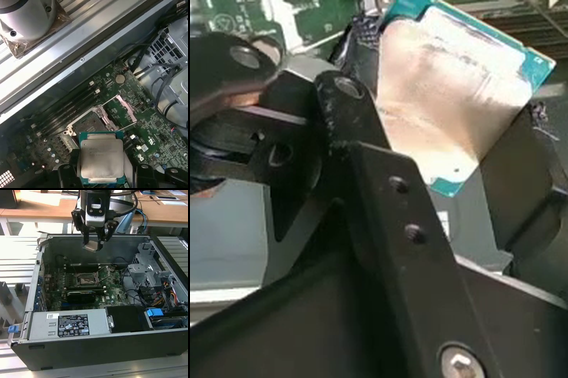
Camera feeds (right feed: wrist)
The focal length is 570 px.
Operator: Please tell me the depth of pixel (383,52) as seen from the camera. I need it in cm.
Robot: About 13.6 cm.
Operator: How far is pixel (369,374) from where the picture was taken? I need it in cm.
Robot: About 6.7 cm.
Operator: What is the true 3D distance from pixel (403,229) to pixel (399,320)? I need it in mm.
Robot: About 16 mm.
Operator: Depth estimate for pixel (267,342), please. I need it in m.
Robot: About 0.065 m.
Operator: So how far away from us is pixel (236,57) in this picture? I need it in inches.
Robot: About 4.0 in.
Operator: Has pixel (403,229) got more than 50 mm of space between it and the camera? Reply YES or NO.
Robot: YES.
